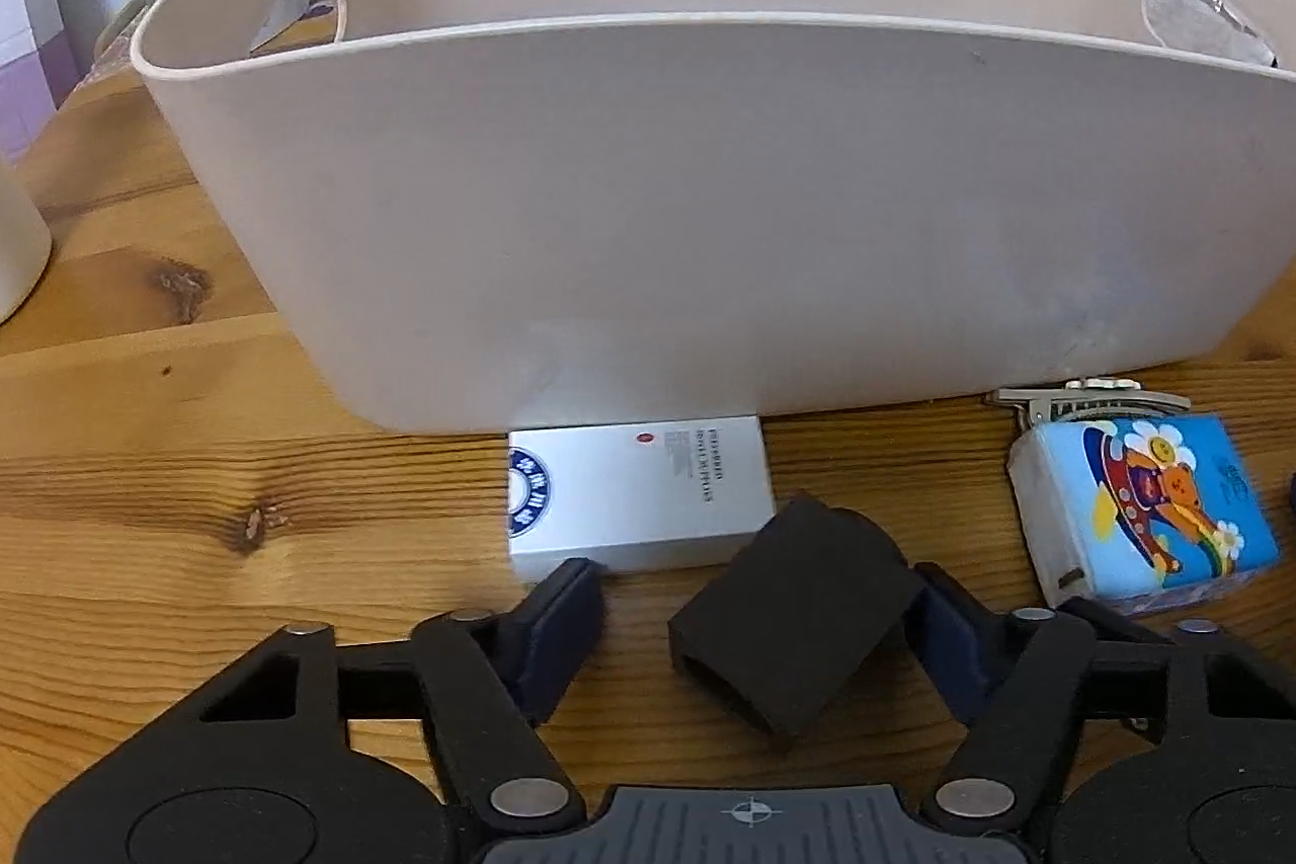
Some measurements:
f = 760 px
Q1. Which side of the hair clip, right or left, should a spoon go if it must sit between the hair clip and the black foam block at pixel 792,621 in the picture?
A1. left

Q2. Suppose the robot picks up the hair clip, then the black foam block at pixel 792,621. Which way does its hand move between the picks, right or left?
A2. left

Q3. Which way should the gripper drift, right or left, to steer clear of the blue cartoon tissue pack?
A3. left

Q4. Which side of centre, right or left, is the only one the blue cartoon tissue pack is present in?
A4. right

